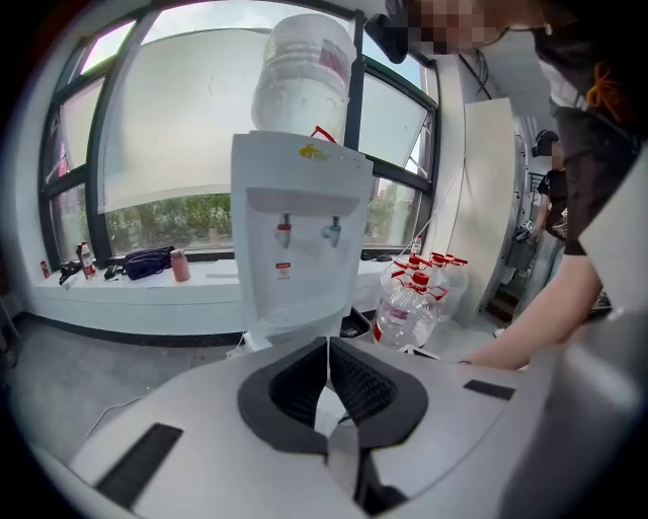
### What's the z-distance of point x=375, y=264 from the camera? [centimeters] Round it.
101 centimeters.

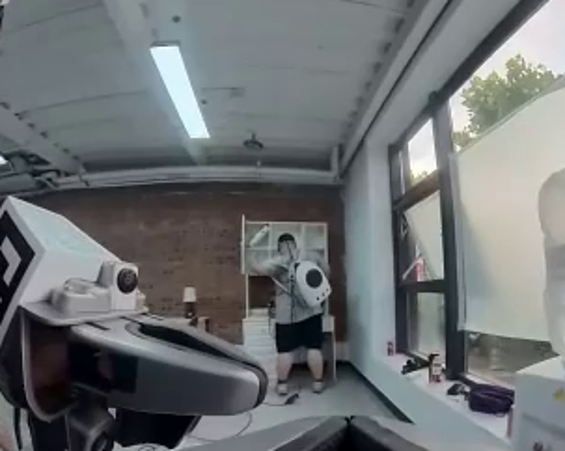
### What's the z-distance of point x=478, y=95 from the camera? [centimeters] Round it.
159 centimeters.

